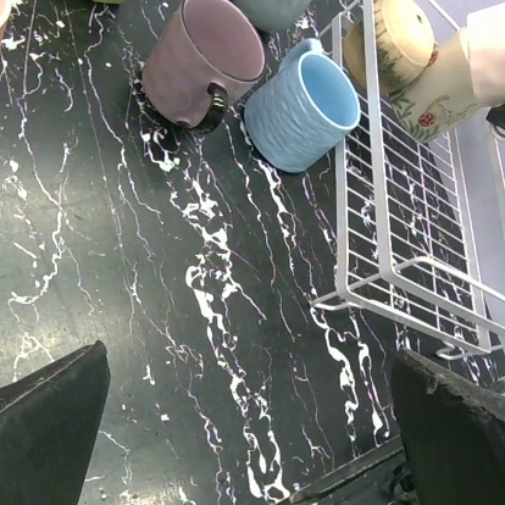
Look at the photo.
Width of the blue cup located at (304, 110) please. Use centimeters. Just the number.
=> 12.5
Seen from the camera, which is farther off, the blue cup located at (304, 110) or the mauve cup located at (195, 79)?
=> blue cup
